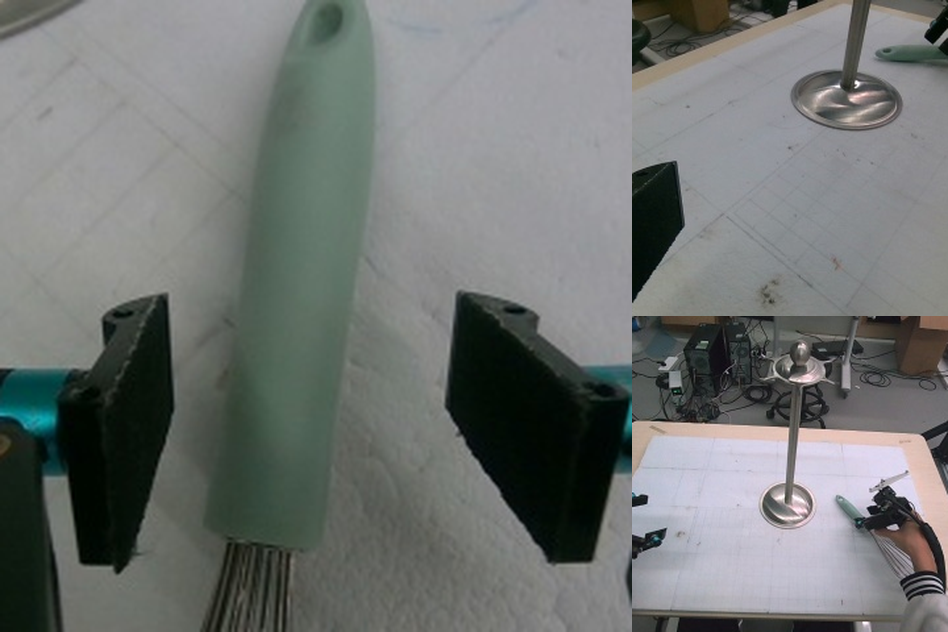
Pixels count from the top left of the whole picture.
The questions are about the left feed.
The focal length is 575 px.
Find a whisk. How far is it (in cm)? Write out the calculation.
Position in the image: (293, 304)
Edge pixels: (238, 309), (344, 324)
Size in the image = sqrt((344 - 238)^2 + (324 - 309)^2) = 107 px
True size: about 2.2 cm
Distance from the camera = focal length * true size / size in the image = 575 * 2.2 / 107 = 11.8 cm
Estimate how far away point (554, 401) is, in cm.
7.0
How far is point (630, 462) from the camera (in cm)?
7.3
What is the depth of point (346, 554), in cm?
11.7
